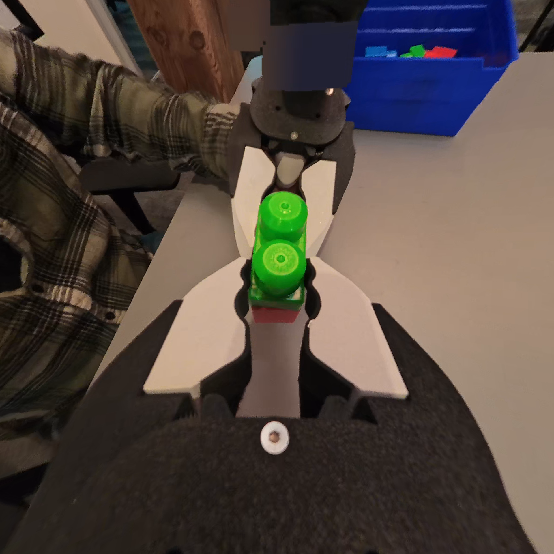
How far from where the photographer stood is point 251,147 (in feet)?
0.587

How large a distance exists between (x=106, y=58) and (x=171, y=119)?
7.128 ft

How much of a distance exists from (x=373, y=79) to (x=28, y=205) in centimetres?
46.9

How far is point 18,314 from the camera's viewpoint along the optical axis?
26.2cm

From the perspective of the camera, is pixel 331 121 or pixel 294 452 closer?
pixel 294 452

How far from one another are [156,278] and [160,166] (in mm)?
305

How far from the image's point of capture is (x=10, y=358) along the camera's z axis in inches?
10.10

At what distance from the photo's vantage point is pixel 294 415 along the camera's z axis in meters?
0.235

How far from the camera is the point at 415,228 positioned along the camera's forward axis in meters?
0.306

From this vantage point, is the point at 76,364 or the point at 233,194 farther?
the point at 76,364

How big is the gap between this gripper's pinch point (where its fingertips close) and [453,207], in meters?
0.303

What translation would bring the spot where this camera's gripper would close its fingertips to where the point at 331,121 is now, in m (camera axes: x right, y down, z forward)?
(0.041, -0.108, 0.031)

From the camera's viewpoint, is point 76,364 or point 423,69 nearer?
point 423,69

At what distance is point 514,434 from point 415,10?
605mm

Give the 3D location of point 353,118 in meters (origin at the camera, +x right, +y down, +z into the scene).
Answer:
(0.124, -0.257, 0.376)

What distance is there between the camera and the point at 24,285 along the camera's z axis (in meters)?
0.270

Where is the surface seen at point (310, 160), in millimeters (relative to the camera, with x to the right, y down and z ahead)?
(27, -94, 188)

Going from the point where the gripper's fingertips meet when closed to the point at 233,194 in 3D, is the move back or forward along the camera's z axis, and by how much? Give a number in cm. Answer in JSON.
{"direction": "forward", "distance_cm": 3.6}

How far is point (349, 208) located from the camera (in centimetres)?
33.1

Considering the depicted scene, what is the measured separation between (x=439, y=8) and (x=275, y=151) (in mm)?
461

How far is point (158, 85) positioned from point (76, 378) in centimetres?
43.7

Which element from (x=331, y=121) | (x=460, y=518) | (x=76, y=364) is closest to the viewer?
(x=460, y=518)

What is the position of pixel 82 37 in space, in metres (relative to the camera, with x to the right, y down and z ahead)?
(-1.258, -1.553, 1.505)

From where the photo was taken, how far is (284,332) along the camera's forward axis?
0.269 metres

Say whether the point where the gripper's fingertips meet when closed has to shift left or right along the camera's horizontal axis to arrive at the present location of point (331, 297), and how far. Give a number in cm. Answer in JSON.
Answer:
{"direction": "right", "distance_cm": 2.2}

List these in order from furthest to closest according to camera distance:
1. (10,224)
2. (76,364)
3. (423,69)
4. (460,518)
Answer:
(76,364)
(423,69)
(10,224)
(460,518)

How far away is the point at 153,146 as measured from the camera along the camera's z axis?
0.345m
